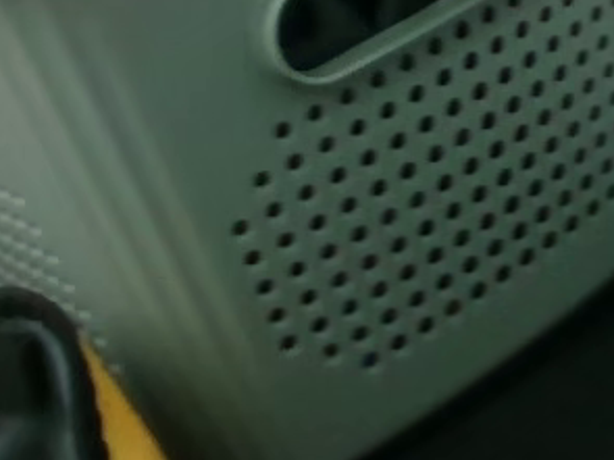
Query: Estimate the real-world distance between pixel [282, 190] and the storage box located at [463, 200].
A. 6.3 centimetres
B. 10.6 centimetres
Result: A
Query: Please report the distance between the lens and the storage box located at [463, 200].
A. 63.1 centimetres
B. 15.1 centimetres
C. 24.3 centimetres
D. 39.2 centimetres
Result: D
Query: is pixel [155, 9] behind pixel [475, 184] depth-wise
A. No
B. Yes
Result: A
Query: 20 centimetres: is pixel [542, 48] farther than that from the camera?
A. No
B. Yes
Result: B
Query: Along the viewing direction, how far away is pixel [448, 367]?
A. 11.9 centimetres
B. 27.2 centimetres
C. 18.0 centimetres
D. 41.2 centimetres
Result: D
